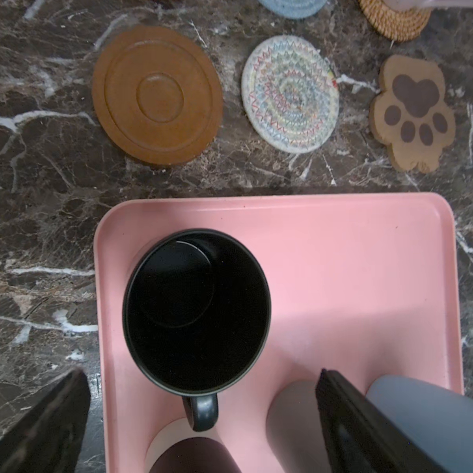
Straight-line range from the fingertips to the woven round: 25.7 cm.
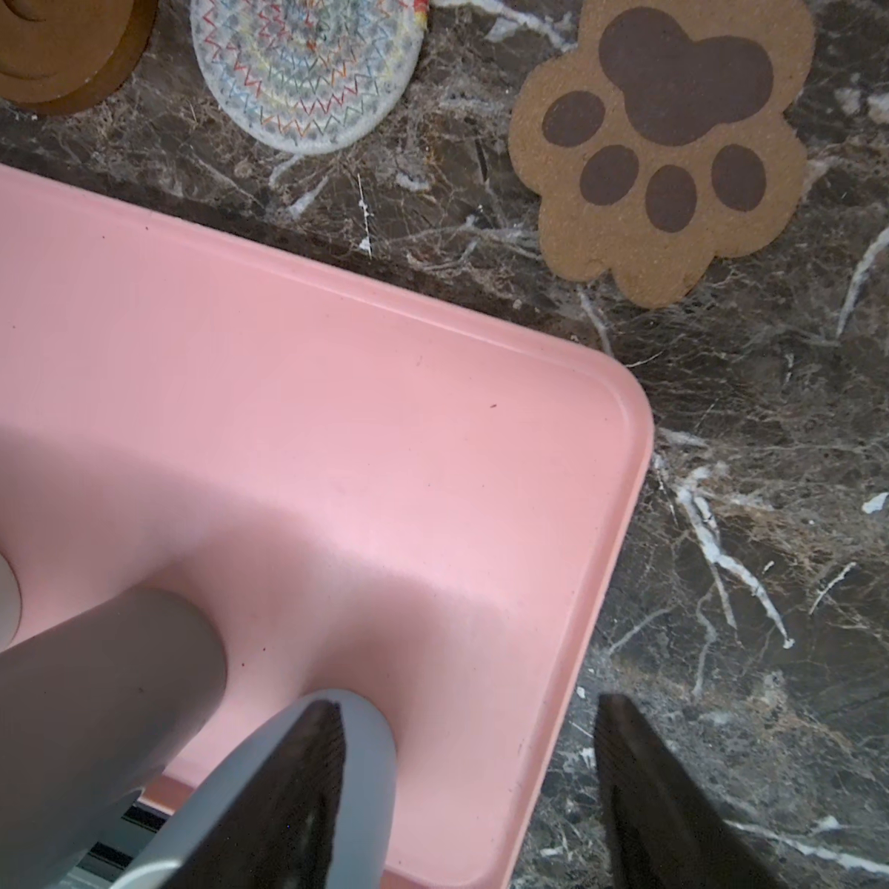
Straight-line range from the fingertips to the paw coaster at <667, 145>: 20.8 cm.
